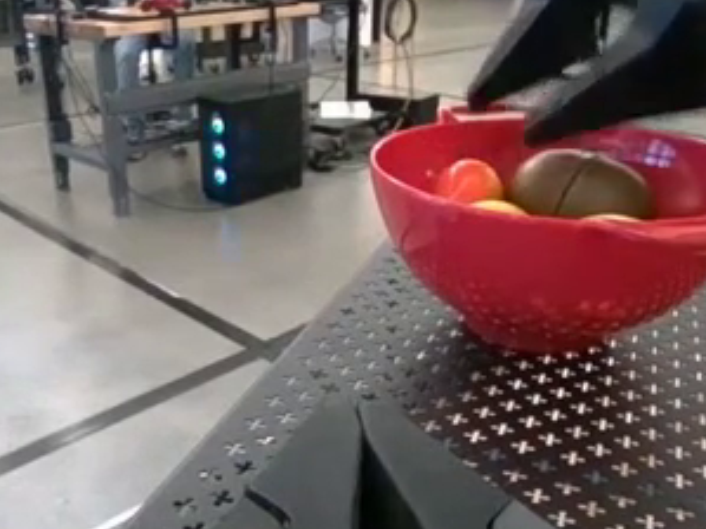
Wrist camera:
The point at x=43, y=317 sits 8.2 ft from the camera.
The point at x=244, y=430 appears at a camera distance of 0.8 ft.
Between the point at x=386, y=62 and the point at x=175, y=102, the one closer to the camera is the point at x=175, y=102.
The point at x=322, y=114 is at a depth of 14.3 ft.
